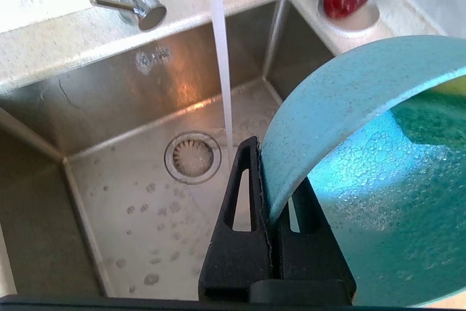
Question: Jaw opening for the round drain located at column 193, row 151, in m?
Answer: 0.12

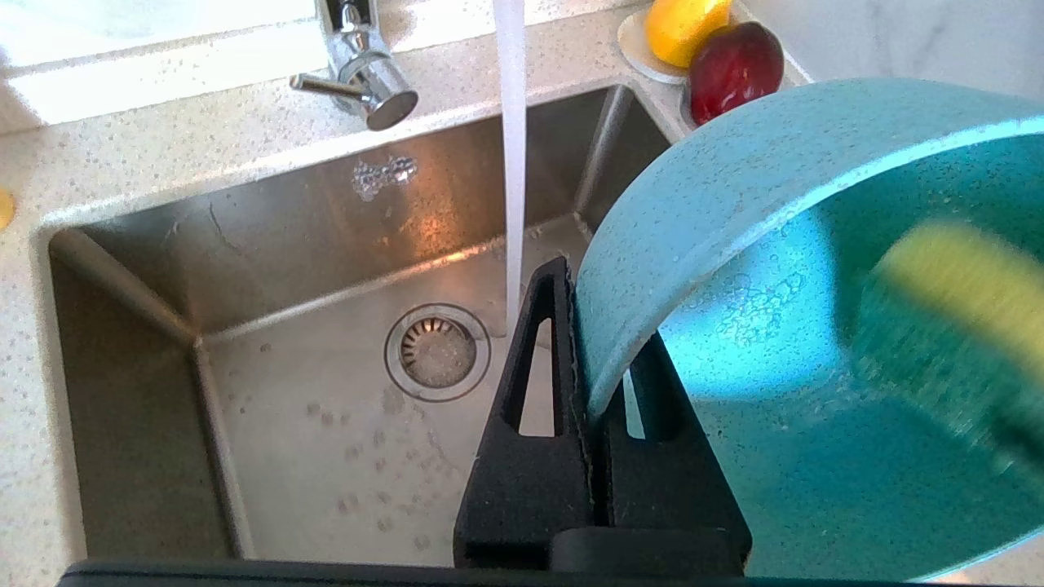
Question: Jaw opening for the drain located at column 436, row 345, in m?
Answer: 0.12

